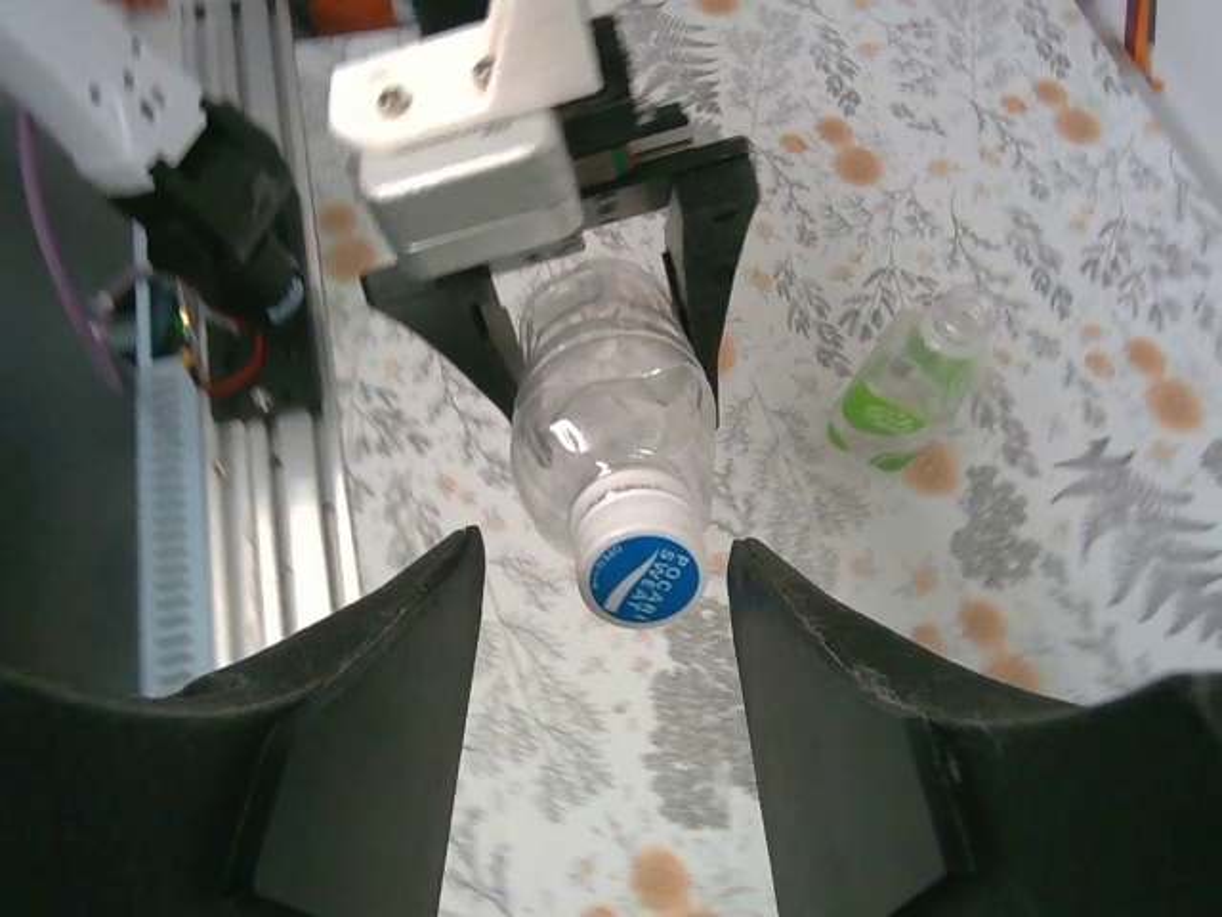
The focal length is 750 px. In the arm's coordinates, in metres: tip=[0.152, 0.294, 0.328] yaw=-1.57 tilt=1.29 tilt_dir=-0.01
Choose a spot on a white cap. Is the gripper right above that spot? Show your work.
White cap: pixel (640, 570)
Going straight down, the gripper lands at: (603, 570)
Gap right in the image ≈ 0.009 m
Gap up in the image ≈ 0.000 m
Image right, in the arm's axes = (cos(yaw), sin(yaw)) = (cos(-1.57), sin(-1.57)) = (0.001, -1.000)
Image up, in the arm's axes = (-sin(yaw), cos(yaw)) = (1.000, 0.001)
Move = gap right × image right + gap up × image up = 0.009 × (0.001, -1.000) + 0.000 × (1.000, 0.001) = (0.000, -0.009) m
Target = tip + move = (0.152, 0.294) + (0.000, -0.009) = (0.152, 0.285) m
Distance to move = √(0.000² + (-0.009)²) = 0.009 m
Lined up (within 0.02 m)? 0.009 < 0.02, so yes
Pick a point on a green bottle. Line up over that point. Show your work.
Green bottle: pixel (898, 392)
Going straight down, the gripper lands at: (603, 570)
Gap right in the image ≈ 0.166 m
Gap up in the image ≈ 0.155 m
Image right, in the arm's axes = (cos(yaw), sin(yaw)) = (cos(-1.57), sin(-1.57)) = (0.001, -1.000)
Image up, in the arm's axes = (-sin(yaw), cos(yaw)) = (1.000, 0.001)
Move = gap right × image right + gap up × image up = 0.166 × (0.001, -1.000) + 0.155 × (1.000, 0.001) = (0.155, -0.166) m
Target = tip + move = (0.152, 0.294) + (0.155, -0.166) = (0.307, 0.128) m
Distance to move = √(0.155² + (-0.166)²) = 0.227 m
Lined up before the move (within 0.02 m)? 0.227 ≥ 0.02, so no
